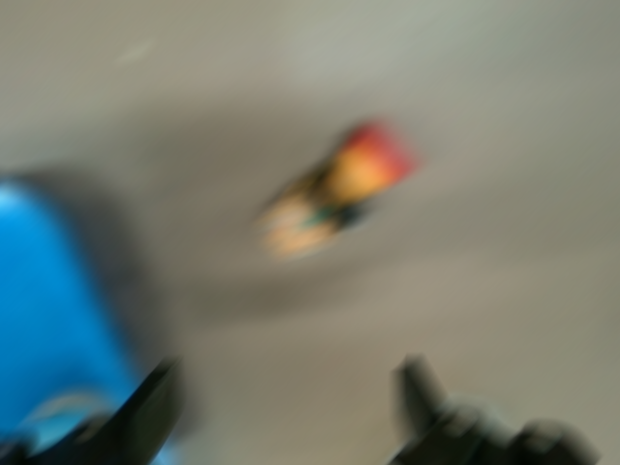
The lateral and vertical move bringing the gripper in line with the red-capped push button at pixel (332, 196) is 0.02 metres to the right and 0.08 metres up.
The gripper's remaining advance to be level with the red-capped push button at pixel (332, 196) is 0.04 metres.
